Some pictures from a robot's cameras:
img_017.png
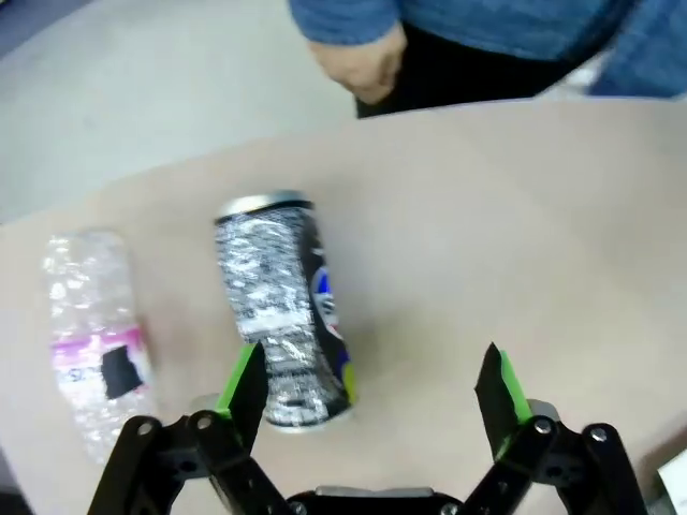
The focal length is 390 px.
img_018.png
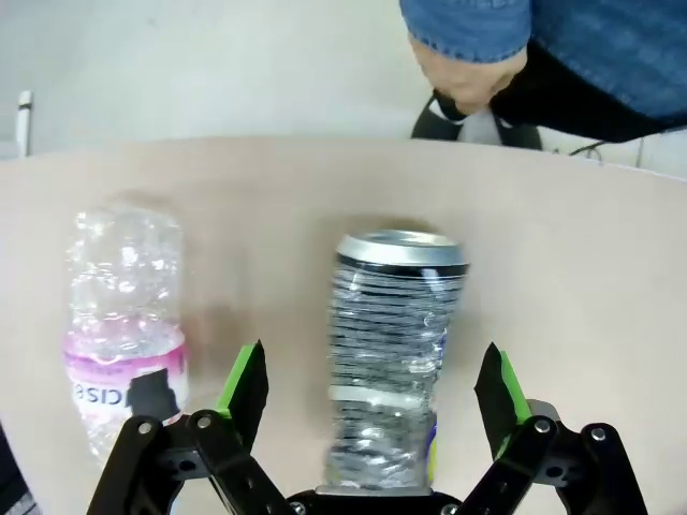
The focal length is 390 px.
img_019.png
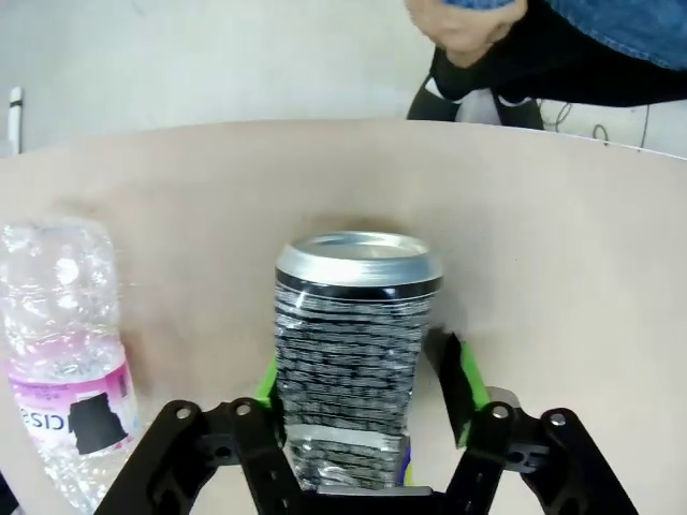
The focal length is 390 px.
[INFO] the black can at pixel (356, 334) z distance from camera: 104 mm
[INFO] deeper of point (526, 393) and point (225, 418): point (526, 393)
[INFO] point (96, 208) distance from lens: 146 mm
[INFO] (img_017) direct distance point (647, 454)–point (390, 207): 310 mm
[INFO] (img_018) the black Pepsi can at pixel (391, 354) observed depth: 130 mm
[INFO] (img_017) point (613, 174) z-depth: 228 mm
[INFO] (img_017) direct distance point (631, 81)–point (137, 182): 390 mm
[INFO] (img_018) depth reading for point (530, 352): 178 mm
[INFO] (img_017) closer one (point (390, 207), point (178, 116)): point (390, 207)
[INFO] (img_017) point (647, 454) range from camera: 234 mm
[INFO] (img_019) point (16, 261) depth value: 106 mm
